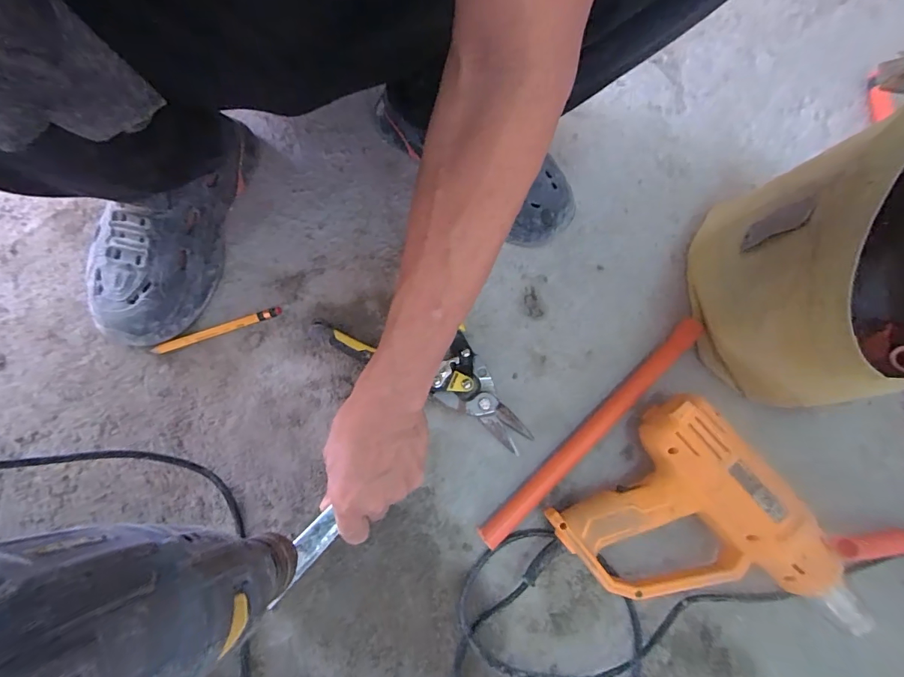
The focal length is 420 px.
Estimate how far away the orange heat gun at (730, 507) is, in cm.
37.0
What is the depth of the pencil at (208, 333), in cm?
43.0
